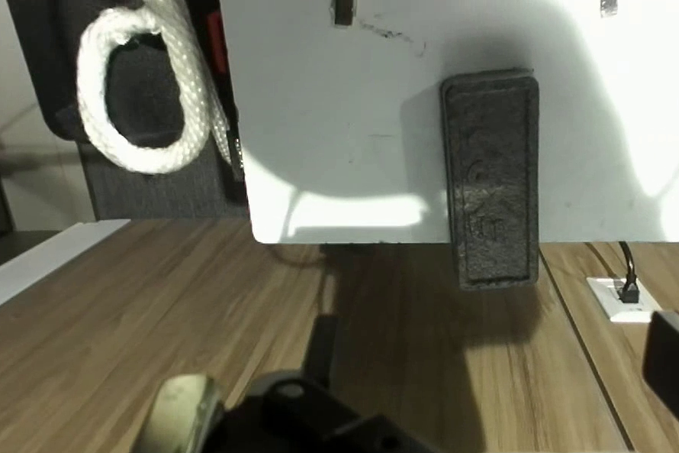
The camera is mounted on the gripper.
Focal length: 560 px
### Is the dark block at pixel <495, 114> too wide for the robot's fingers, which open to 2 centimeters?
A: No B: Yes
B

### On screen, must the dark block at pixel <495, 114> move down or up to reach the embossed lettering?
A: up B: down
B

